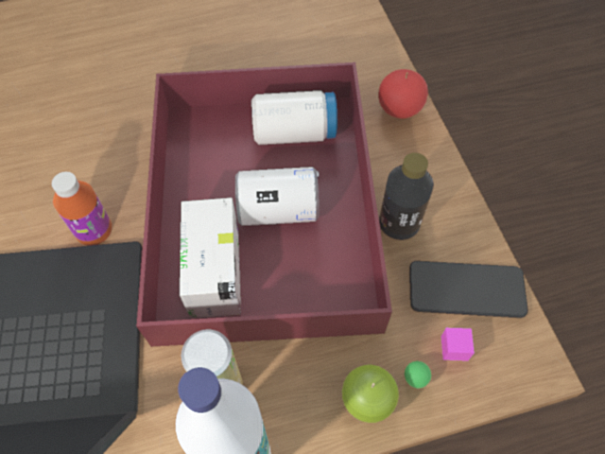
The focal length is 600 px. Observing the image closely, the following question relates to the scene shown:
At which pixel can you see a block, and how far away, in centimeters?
(457,344), 73.3 centimeters

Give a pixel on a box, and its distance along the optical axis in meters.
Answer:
[210, 258], 0.735 meters

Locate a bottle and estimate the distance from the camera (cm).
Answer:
[406,198], 75.1 cm

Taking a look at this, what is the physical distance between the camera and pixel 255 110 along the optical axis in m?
0.86

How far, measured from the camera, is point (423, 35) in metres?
2.31

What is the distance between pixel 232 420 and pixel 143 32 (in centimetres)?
77.6

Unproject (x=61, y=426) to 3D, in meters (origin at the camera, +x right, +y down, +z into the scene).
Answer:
(-0.270, 0.223, 0.666)

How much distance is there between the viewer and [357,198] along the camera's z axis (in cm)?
87.0

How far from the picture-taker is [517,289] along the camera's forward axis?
793 millimetres

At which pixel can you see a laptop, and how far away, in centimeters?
(11, 352), 74.6 centimeters

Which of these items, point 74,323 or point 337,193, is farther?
point 337,193

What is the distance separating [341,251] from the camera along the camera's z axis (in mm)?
827

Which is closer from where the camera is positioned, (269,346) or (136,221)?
(269,346)

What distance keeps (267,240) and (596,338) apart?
50.23 inches

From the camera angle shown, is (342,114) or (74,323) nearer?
(74,323)

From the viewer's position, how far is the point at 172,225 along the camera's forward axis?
2.783ft

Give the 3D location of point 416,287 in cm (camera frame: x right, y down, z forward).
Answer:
(15.0, 7.9, 79.5)

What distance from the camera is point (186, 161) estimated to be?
2.965 ft

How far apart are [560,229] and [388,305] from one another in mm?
1373

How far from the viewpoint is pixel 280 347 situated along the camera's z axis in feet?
2.50

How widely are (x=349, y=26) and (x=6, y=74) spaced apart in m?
0.59
